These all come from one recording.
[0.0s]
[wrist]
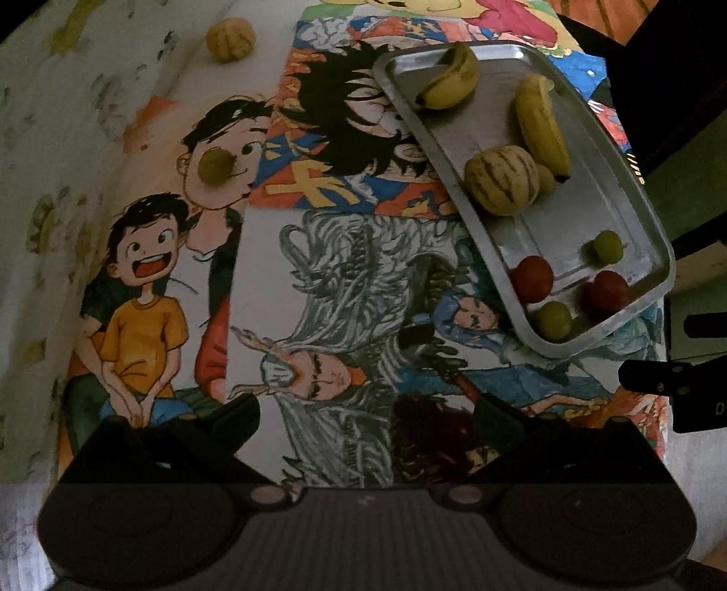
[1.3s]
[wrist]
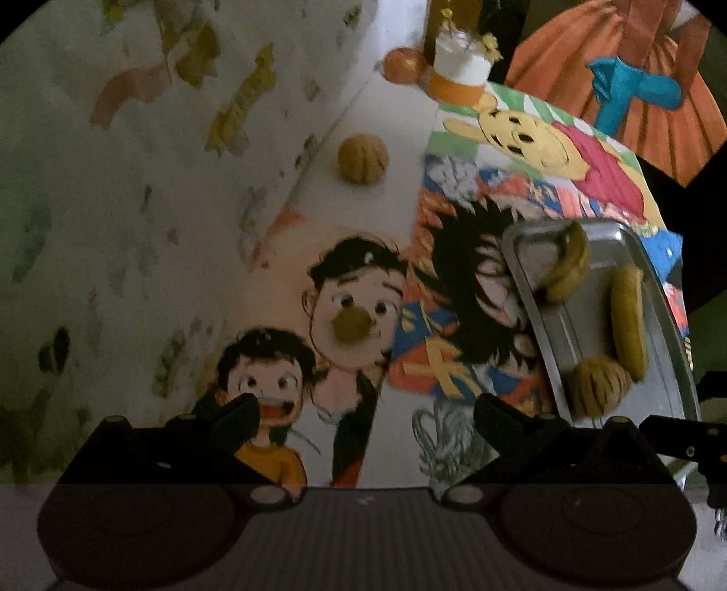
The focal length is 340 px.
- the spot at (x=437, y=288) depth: 28.3 cm.
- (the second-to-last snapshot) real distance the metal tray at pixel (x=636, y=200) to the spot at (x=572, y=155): 7.7 cm.
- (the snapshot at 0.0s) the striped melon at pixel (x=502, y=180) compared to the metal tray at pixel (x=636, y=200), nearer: The striped melon.
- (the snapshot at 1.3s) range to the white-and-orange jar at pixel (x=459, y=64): 34.1 cm.
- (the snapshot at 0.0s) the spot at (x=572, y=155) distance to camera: 24.3 cm.
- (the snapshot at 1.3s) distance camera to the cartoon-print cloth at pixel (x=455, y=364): 25.5 cm.
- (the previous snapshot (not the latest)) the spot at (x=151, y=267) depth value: 21.2 cm.
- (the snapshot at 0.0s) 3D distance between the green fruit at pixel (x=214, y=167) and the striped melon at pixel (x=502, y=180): 20.0 cm.
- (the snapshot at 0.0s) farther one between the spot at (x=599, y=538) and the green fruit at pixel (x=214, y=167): The green fruit at pixel (x=214, y=167).
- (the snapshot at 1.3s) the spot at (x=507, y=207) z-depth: 33.0 cm.
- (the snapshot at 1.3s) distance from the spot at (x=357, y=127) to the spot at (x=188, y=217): 30.6 cm.
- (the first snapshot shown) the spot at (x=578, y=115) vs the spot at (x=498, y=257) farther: The spot at (x=578, y=115).
